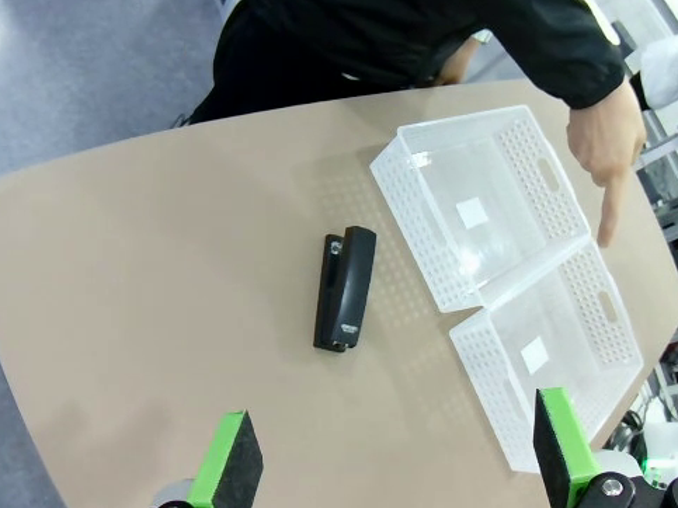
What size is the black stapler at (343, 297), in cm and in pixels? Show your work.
True size ≈ 11.8 cm
Endpoints: (337, 352), (352, 226)
Size in the image = √((352 − 337)² + (352 − 226)²) = 127 px
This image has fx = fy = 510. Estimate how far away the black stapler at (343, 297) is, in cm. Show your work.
Depth = focal length × true size ÷ size in the image = 510 × 11.8 ÷ 127 = 47.4 cm
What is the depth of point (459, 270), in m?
0.52
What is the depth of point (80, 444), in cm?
34.2
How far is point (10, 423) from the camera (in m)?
0.99
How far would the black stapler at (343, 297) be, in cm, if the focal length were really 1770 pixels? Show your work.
Depth = focal length × true size ÷ size in the image = 1770 × 11.8 ÷ 127 = 164.5 cm
